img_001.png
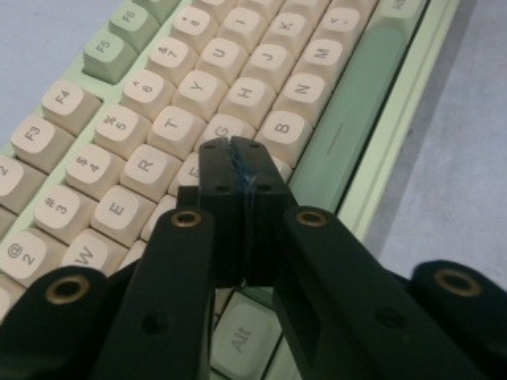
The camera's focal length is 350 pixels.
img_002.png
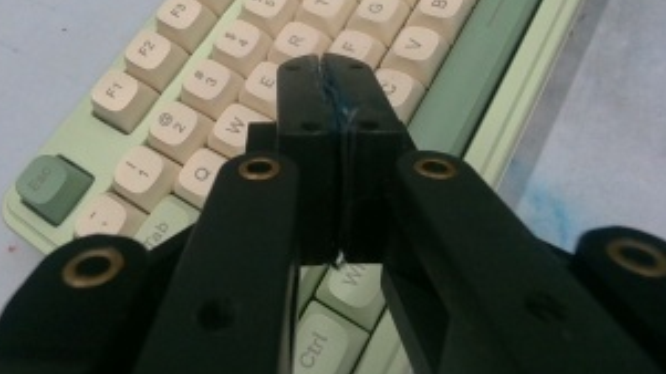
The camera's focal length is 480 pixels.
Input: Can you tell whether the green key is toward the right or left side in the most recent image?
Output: Left
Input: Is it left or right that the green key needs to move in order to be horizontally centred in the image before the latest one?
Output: Right
